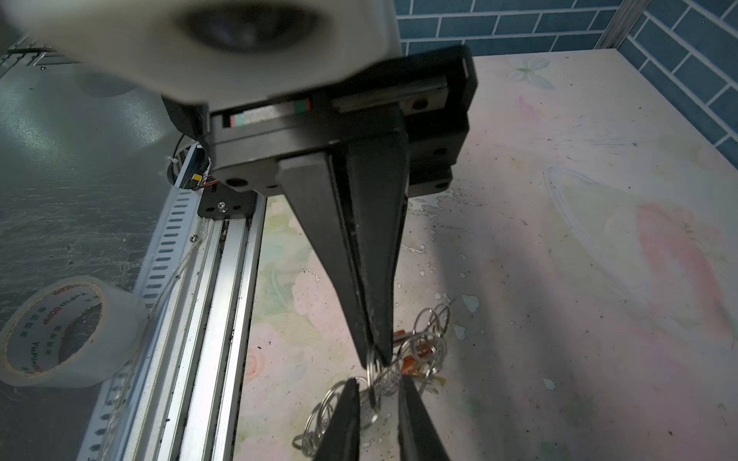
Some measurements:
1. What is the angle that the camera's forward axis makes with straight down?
32 degrees.
